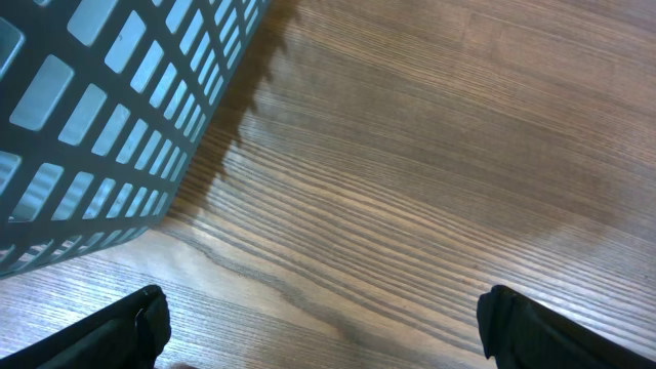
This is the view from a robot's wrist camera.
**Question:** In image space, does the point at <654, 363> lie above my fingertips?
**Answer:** no

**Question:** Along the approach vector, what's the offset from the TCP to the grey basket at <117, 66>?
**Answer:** 8.6 cm

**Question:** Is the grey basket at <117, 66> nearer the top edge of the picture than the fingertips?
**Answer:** yes

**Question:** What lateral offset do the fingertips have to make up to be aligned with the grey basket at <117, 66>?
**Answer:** left 9.5 cm

